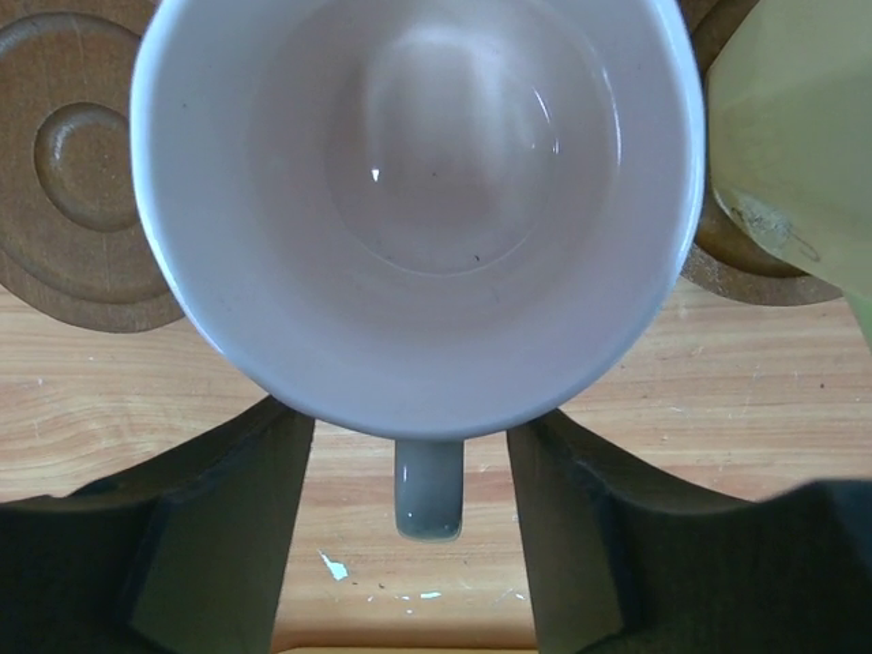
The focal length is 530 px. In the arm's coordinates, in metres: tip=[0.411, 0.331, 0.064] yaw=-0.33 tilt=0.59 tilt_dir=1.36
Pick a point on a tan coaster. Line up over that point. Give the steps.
Tan coaster: pixel (76, 259)
Going straight down, the gripper lands at: (409, 393)
Error right in the image ≈ -0.119 m
Error up in the image ≈ 0.031 m
Image right, in the arm's axes = (cos(yaw), sin(yaw)) = (cos(-0.33), sin(-0.33)) = (0.946, -0.324)
Image up, in the arm's axes = (-sin(yaw), cos(yaw)) = (0.324, 0.946)
Move = error right × image right + error up × image up = -0.119 × (0.946, -0.324) + 0.031 × (0.324, 0.946) = (-0.103, 0.068) m
Goal = tip + move = (0.411, 0.331) + (-0.103, 0.068) = (0.308, 0.399) m
Distance to move = √((-0.103)² + 0.068²) = 0.123 m
Lined up to begin with (within 0.02 m)? 0.123 ≥ 0.02, so no
